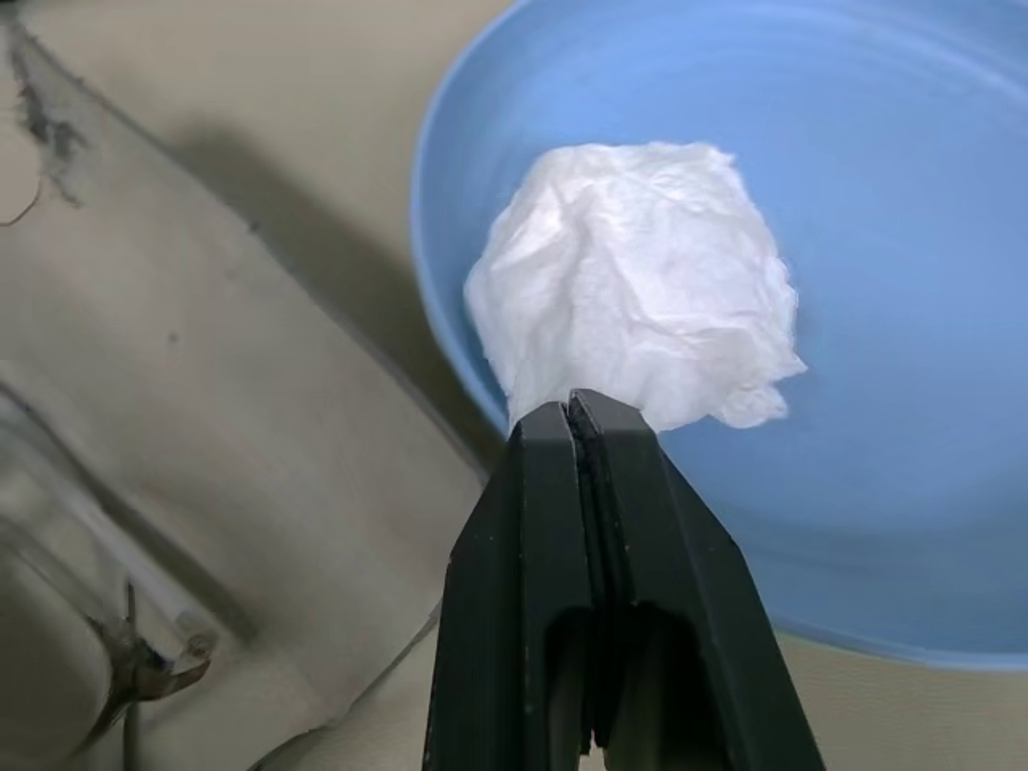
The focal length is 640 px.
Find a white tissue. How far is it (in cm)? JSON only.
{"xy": [630, 280], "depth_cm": 11.3}
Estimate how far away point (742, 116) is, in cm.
18.1
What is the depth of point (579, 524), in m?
0.07
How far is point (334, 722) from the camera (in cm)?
11.8
